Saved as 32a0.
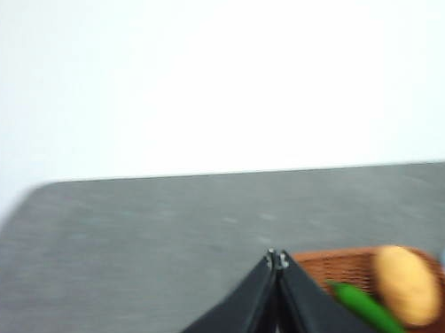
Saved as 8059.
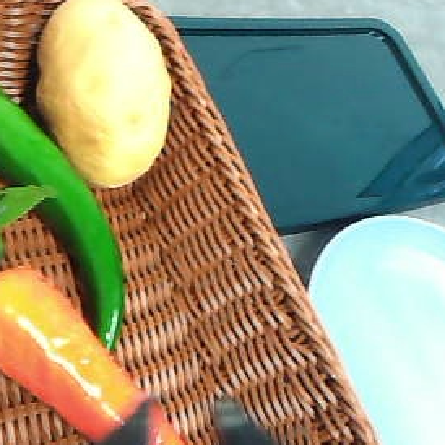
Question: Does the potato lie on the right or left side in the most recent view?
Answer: Left

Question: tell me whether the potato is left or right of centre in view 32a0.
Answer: Right

